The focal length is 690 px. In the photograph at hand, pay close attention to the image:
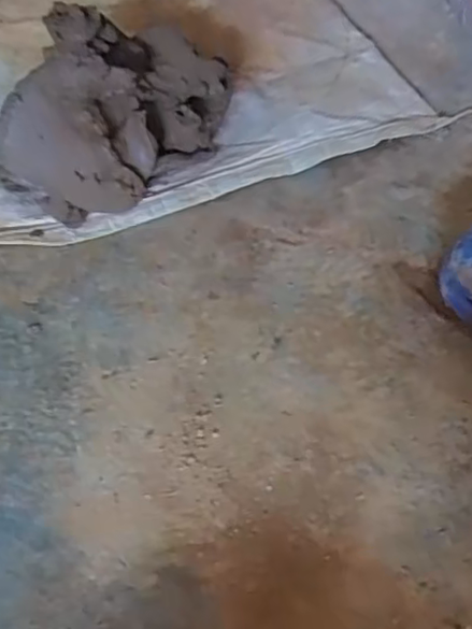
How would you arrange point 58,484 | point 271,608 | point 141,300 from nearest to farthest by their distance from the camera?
point 271,608 → point 58,484 → point 141,300

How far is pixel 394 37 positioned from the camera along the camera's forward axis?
75.1cm

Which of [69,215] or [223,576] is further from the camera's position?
[69,215]

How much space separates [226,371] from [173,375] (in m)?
0.038

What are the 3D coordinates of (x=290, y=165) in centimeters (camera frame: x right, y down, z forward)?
(4.9, -13.3, 60.9)

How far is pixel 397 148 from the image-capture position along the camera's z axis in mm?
619

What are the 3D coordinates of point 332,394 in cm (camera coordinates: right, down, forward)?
(6.7, 5.5, 48.2)

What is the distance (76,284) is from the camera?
54.7 cm

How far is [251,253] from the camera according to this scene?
56.5 cm

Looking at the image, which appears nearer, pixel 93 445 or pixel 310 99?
pixel 93 445

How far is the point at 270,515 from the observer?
43.0 centimetres

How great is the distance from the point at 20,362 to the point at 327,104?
368 millimetres

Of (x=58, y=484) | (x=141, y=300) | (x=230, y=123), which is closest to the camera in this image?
(x=58, y=484)

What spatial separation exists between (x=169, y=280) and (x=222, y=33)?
33.0 centimetres

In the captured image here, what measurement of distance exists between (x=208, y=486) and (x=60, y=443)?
104 millimetres

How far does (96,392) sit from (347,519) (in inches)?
7.50

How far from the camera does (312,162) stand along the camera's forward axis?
609 millimetres

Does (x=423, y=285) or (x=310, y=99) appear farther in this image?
(x=310, y=99)

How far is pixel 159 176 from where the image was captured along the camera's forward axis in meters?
0.608

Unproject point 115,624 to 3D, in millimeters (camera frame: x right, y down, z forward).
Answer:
(-68, 174, 394)

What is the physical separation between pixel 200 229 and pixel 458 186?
8.89 inches

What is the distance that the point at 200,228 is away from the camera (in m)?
0.582

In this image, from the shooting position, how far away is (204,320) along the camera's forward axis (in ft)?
1.705
